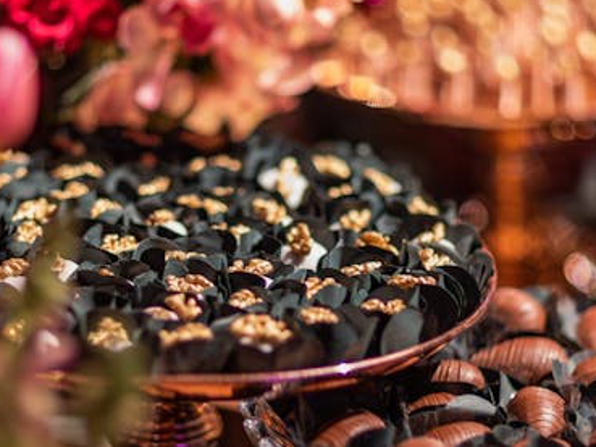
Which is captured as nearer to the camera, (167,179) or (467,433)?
(467,433)

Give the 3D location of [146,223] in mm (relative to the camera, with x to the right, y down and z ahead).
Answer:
(-88, 0, 894)

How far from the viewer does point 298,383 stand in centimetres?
73

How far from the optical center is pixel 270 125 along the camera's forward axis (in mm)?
1699

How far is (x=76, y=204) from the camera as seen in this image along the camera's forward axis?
91cm

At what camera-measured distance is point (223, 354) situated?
72 centimetres

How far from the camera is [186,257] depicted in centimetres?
82

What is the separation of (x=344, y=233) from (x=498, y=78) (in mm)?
553

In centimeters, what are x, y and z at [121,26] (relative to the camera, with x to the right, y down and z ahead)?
(-11, -13, 99)

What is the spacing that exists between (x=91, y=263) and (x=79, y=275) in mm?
23

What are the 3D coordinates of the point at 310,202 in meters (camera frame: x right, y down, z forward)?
(0.01, -0.01, 0.94)

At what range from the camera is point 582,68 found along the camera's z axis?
1.43 m

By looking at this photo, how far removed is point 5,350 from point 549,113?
0.94 meters

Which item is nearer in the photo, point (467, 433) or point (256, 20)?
point (467, 433)

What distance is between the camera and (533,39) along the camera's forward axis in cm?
146

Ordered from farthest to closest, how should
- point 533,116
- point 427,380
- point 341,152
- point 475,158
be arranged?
point 475,158 → point 533,116 → point 341,152 → point 427,380

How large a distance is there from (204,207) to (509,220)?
633 mm

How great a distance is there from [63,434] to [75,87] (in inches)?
10.2

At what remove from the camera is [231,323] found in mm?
740

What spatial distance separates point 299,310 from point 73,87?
358mm

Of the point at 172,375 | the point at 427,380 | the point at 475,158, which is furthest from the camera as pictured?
the point at 475,158

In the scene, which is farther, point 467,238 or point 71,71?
point 71,71

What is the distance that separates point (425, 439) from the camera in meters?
0.75
